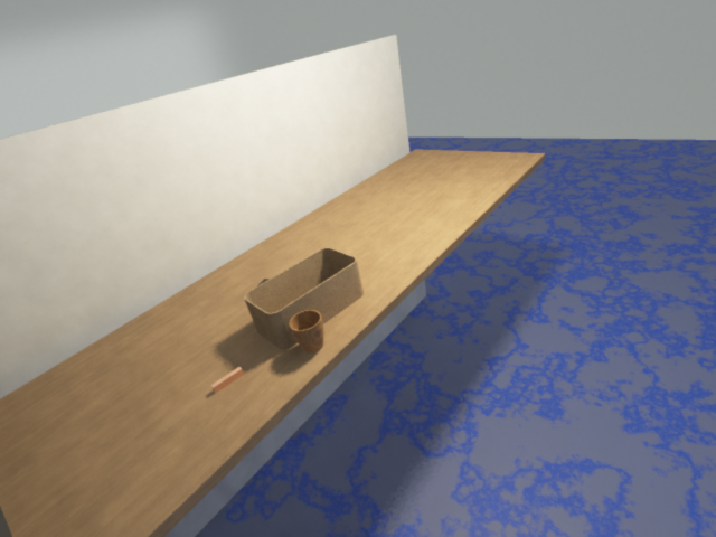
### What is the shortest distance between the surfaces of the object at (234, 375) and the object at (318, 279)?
9 cm

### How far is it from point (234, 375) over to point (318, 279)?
35 cm

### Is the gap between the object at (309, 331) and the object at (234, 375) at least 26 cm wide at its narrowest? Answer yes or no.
no

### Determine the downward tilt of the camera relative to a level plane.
31 deg

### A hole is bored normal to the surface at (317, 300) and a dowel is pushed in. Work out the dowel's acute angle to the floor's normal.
90 deg

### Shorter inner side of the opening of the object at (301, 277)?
13 cm

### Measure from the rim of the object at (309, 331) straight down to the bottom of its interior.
7 cm

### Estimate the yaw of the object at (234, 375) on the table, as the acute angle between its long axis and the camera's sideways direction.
41 deg

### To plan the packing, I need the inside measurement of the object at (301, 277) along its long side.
26 cm

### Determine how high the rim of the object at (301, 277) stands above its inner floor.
10 cm

